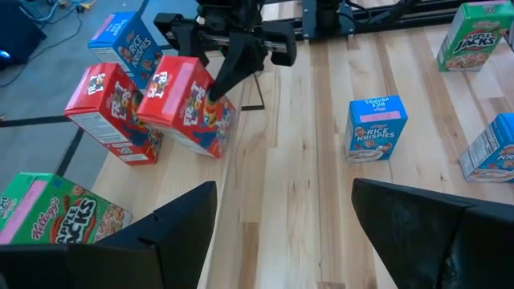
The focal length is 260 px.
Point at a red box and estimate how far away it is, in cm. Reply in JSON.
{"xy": [104, 103], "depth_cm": 27.7}
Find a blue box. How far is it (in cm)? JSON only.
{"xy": [377, 115], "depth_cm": 36.8}
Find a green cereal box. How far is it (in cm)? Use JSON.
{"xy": [483, 19], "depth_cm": 43.3}
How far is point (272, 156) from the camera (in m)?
0.508
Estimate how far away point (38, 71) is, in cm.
238.7
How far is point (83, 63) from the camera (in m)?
2.306
